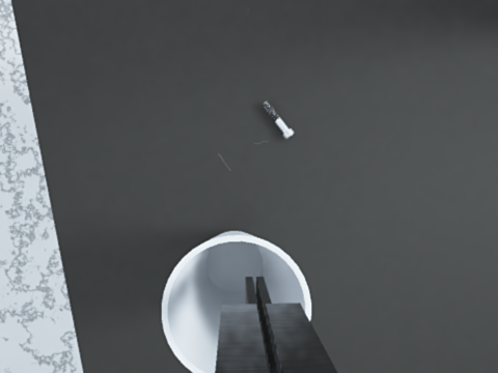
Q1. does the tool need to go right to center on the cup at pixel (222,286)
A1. no

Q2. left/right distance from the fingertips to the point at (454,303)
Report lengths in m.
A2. Approximately 0.183 meters to the right.

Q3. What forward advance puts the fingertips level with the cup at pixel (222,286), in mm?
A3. The cup at pixel (222,286) is 87 millimeters ahead.

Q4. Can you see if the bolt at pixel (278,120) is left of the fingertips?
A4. no

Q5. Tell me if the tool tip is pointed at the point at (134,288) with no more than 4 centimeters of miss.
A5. no

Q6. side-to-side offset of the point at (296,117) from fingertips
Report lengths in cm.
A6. From here, 4.3 centimeters to the right.

